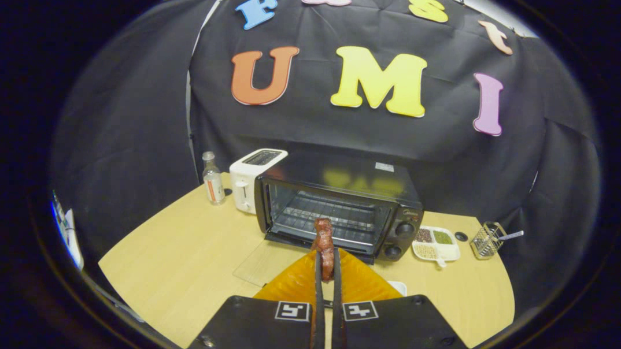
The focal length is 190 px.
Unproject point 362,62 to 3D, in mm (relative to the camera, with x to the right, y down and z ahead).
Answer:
(181, -484, 554)

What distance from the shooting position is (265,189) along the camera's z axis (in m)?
0.380

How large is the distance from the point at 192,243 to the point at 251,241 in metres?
0.179

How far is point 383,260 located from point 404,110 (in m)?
0.566

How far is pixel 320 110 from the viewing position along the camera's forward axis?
0.662 metres

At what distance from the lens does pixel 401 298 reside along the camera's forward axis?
0.057 m

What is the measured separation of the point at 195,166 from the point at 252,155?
555 mm

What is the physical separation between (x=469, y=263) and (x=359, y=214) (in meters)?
0.379

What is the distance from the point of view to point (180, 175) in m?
0.802

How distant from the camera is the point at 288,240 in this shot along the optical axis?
412 mm

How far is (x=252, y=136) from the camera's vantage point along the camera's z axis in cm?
77.0

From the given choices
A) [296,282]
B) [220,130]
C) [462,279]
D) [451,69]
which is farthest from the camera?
[220,130]

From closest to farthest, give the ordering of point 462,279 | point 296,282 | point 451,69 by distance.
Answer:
point 296,282, point 462,279, point 451,69

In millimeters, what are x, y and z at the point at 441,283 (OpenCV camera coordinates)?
(294, 293, 271)

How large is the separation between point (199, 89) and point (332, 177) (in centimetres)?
88.7

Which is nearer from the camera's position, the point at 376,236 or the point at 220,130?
the point at 376,236

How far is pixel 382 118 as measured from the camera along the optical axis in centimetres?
60.8

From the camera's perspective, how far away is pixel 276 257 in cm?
39.0

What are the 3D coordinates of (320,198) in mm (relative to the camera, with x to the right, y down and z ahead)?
(30, 83, 561)

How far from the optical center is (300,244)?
40.3 cm

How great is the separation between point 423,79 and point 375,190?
56.3 centimetres

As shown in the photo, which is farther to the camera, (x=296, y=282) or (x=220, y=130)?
(x=220, y=130)

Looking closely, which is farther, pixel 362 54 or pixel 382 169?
pixel 362 54
